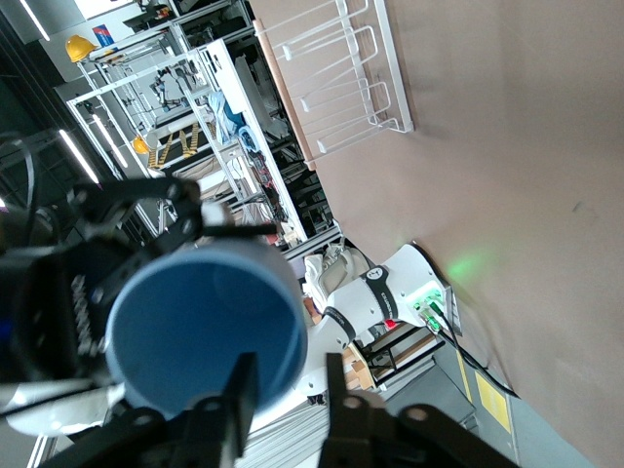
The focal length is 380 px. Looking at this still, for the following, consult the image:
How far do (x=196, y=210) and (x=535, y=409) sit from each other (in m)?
0.838

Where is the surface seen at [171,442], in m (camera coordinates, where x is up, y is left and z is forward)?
(-0.059, 0.041, 0.107)

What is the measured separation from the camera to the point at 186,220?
21.4 centimetres

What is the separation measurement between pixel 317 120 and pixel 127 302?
2.564ft

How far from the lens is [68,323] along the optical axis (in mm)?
198

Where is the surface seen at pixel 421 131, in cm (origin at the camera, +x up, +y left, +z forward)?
(18.6, -19.0, 66.9)

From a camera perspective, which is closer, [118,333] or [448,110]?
[118,333]

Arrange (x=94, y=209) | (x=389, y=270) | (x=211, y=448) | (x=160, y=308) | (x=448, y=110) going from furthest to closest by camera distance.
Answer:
(x=389, y=270) → (x=448, y=110) → (x=94, y=209) → (x=160, y=308) → (x=211, y=448)

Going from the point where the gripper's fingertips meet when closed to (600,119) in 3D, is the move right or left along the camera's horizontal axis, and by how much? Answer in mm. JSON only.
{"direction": "right", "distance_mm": 285}

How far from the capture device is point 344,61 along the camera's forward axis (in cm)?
79.5

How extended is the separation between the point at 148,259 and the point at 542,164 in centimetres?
44.8

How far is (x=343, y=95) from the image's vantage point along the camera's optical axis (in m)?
0.853

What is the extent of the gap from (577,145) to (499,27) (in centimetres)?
15.5

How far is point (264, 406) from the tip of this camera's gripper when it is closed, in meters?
0.020

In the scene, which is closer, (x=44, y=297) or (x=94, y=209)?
(x=44, y=297)

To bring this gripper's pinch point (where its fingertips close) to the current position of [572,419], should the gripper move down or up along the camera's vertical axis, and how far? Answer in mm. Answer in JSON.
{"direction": "down", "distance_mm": 262}

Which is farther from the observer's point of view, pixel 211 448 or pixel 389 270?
pixel 389 270

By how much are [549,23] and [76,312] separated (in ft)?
1.510

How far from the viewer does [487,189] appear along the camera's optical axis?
57.2 cm

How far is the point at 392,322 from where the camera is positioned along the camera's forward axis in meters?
0.919

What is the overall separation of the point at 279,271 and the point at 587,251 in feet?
1.442

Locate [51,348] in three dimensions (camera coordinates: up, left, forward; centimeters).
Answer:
(-5.8, 13.5, 19.2)

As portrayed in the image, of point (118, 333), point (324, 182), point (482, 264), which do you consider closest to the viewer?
point (118, 333)

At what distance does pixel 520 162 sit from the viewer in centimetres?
48.2

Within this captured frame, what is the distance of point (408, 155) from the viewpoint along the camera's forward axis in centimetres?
76.1

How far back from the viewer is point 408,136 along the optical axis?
2.376 feet

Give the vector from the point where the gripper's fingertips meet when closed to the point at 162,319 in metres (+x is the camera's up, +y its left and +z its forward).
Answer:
(0.017, 0.067, 0.029)
